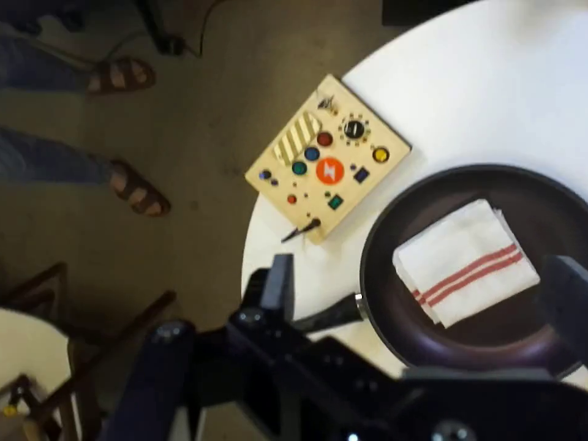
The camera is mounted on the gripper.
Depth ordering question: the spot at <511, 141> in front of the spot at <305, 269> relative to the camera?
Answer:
Yes.
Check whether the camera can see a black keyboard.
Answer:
No.
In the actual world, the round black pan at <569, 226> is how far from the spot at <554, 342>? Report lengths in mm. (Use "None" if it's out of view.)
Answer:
160
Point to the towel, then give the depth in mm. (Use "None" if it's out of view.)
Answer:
<465, 263>, 583 mm
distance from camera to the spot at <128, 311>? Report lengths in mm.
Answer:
2138
